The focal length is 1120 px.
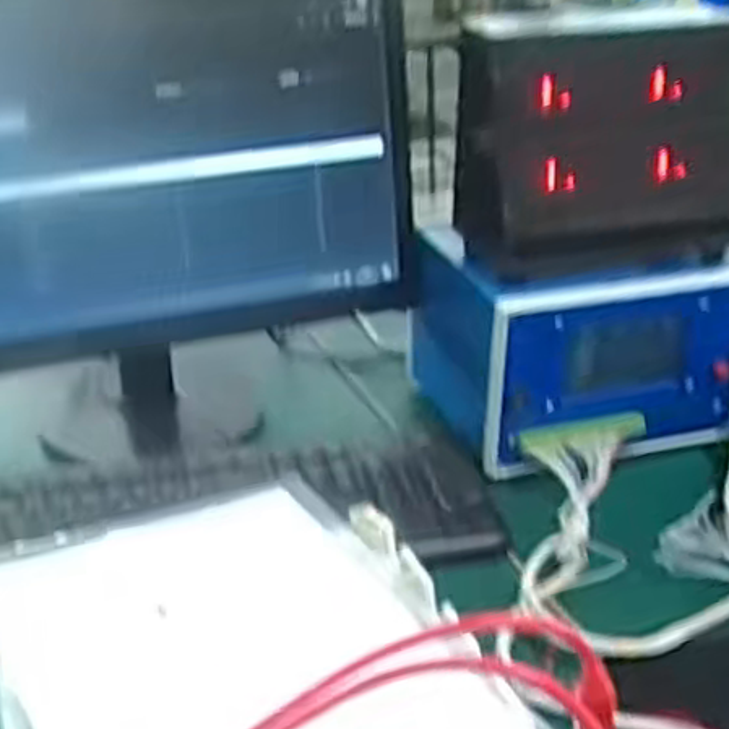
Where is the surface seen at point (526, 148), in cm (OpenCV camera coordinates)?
(10.8, -14.4, 75.6)

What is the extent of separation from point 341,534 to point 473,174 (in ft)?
1.23

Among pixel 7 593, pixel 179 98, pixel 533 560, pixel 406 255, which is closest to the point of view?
pixel 7 593

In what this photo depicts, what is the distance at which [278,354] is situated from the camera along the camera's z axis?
1001mm

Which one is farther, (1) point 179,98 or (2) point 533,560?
(1) point 179,98

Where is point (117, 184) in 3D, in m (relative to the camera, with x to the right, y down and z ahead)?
(-0.178, -0.130, 0.807)

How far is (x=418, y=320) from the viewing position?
0.90m

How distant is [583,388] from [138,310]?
1.092ft

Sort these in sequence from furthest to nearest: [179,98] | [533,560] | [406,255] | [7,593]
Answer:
[406,255]
[179,98]
[533,560]
[7,593]

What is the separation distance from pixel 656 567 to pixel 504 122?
311mm

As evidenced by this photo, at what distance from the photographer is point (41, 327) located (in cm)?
81.6

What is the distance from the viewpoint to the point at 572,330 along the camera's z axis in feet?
2.54

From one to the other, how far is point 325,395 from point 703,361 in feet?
1.02

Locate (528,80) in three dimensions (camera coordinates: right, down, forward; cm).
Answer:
(10.8, -18.7, 74.7)

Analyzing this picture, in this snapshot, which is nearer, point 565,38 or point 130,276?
point 565,38

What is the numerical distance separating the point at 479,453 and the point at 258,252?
0.23 meters

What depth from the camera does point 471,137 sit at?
79.0cm

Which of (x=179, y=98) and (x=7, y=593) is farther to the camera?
(x=179, y=98)

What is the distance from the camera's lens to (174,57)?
79.2cm

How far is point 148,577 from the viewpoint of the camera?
0.45 meters

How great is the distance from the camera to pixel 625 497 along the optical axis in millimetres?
780

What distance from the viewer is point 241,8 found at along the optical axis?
0.80m

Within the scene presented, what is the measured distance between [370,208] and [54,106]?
9.69 inches
